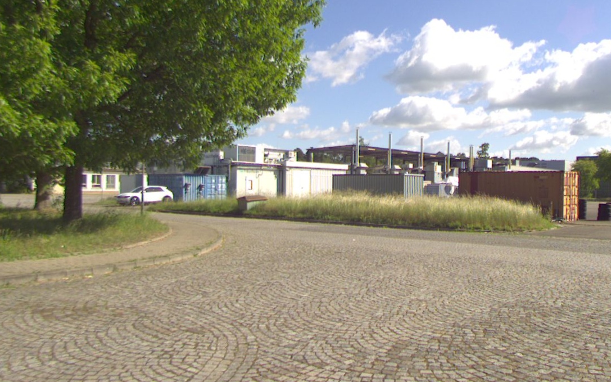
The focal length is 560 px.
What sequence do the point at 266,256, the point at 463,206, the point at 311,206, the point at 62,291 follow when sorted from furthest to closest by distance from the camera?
the point at 311,206
the point at 463,206
the point at 266,256
the point at 62,291

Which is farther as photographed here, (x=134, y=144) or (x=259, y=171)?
(x=259, y=171)

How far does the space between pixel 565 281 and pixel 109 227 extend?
421 inches

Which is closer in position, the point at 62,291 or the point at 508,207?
the point at 62,291

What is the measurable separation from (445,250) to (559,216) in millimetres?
16411

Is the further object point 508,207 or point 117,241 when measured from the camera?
point 508,207

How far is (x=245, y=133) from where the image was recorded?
1777 cm

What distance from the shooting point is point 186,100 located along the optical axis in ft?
41.4

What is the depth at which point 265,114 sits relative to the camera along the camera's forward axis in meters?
16.4

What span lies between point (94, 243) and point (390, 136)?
66.2 meters

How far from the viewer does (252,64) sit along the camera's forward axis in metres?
14.4

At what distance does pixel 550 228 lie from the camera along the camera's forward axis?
894 inches

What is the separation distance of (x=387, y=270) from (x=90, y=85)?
6.29 m

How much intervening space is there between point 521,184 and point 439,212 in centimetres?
736

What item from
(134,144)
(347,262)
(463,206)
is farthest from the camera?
(463,206)

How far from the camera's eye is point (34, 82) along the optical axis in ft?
33.0

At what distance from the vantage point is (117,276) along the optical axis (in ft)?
31.9

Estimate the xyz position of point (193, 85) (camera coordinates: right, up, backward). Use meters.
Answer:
(-2.55, 2.33, -12.97)

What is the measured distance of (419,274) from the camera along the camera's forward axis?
31.6 ft

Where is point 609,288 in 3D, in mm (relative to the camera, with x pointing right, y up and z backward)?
(4660, -1442, -8240)

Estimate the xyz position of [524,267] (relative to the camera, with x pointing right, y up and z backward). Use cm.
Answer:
(432, -145, -1073)

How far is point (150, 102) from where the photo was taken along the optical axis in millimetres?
12989

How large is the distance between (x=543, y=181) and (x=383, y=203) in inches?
341
